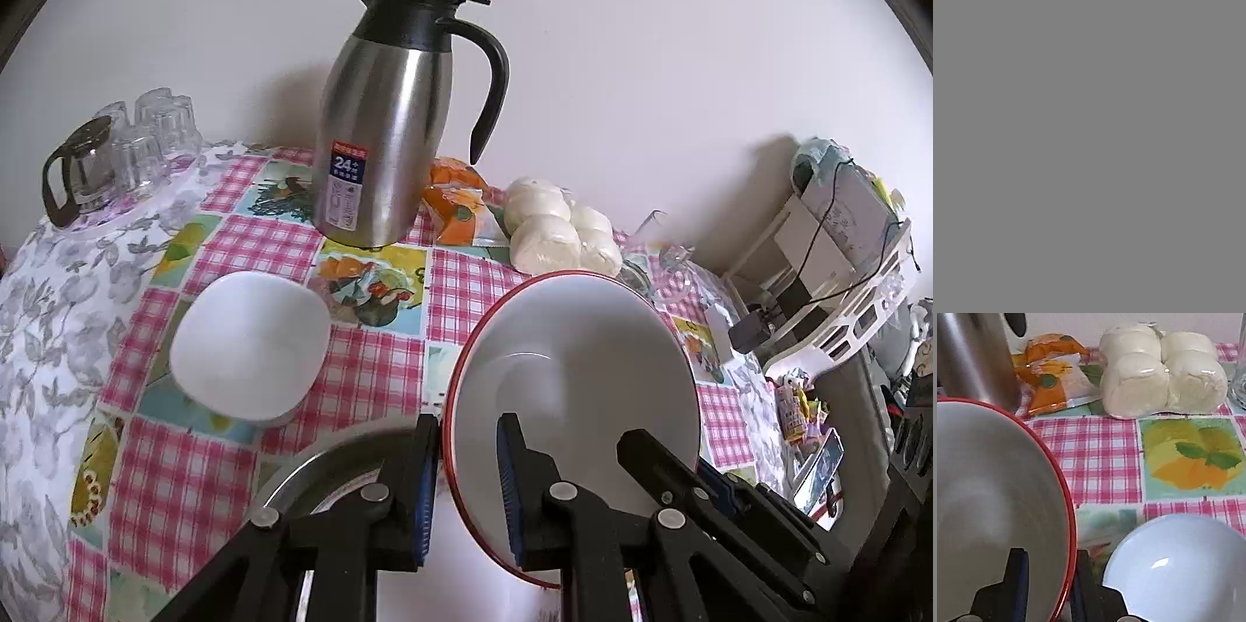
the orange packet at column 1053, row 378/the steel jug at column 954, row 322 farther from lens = The orange packet
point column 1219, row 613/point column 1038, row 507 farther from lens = Point column 1219, row 613
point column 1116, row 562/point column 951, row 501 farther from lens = Point column 1116, row 562
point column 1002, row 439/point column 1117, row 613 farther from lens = Point column 1002, row 439
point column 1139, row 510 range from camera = 31.1 centimeters
